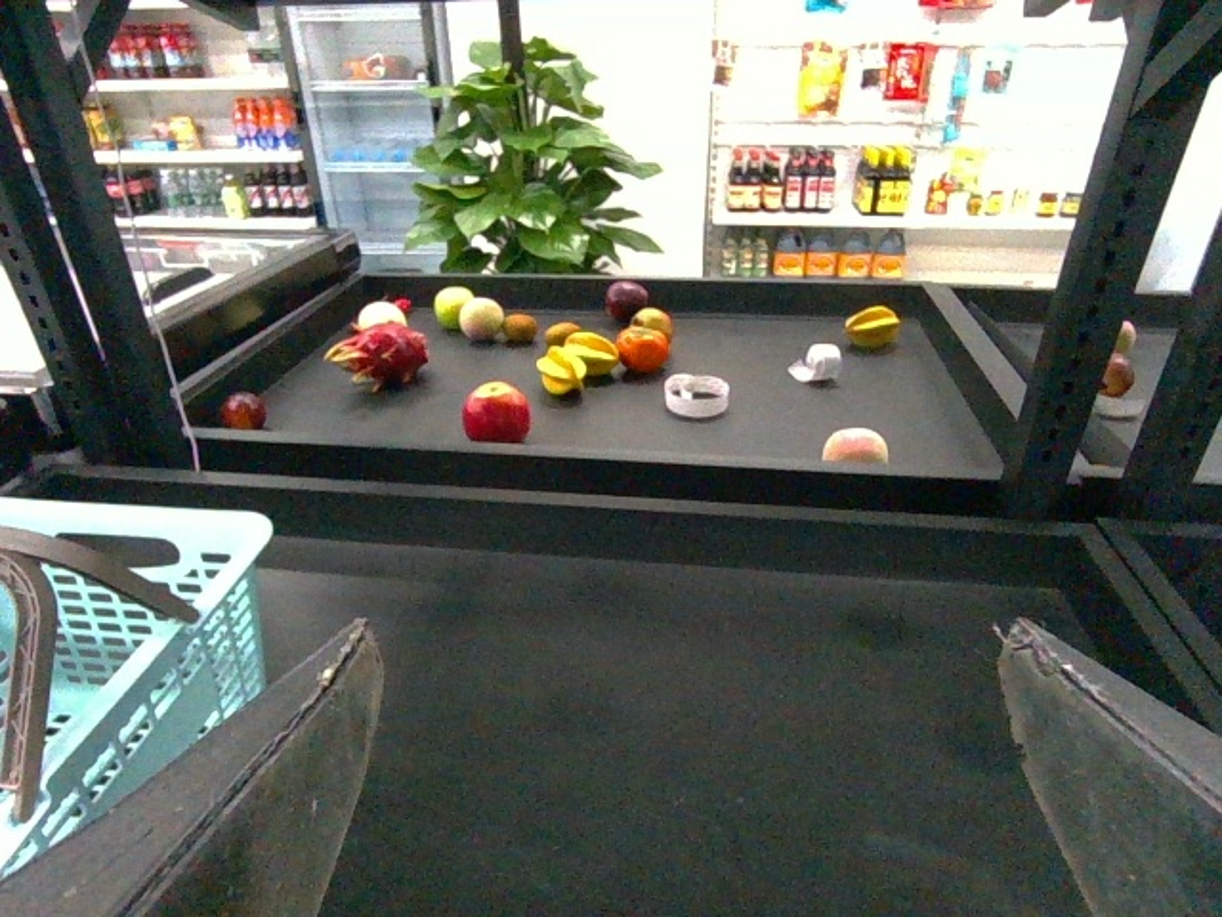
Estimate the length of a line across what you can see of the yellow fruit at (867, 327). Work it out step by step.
True size: about 8.9 cm
Opposite edges: (846, 327), (898, 327)
Apparent size = 898 - 846 = 52 px
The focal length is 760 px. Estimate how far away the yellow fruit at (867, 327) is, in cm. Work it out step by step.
Depth = focal length * true size / apparent size = 760 * 8.9 / 52 = 130.1 cm
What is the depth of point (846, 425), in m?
1.077
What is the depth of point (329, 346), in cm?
138.7
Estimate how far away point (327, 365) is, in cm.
130.8
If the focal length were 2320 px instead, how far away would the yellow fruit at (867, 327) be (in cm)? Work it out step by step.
Depth = focal length * true size / apparent size = 2320 * 8.9 / 52 = 397.1 cm
